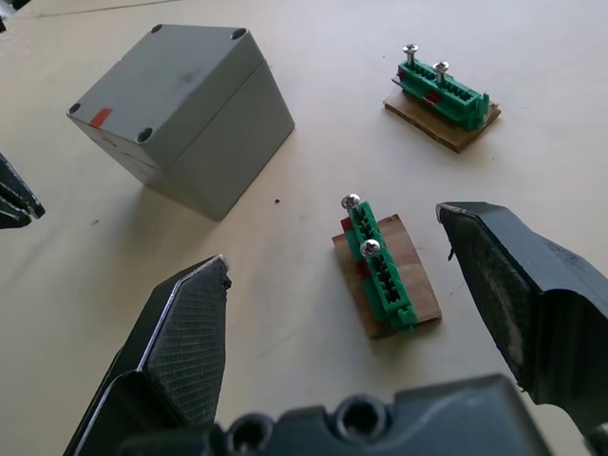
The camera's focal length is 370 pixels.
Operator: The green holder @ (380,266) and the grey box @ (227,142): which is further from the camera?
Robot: The grey box
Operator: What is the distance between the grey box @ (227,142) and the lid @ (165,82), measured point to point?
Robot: 3.6 cm
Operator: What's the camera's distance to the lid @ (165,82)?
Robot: 15.9 cm
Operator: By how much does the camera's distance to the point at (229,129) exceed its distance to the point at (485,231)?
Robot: 8.9 cm
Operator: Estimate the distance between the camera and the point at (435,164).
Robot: 15.6 cm
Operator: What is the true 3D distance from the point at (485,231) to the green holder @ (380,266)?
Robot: 4.9 cm
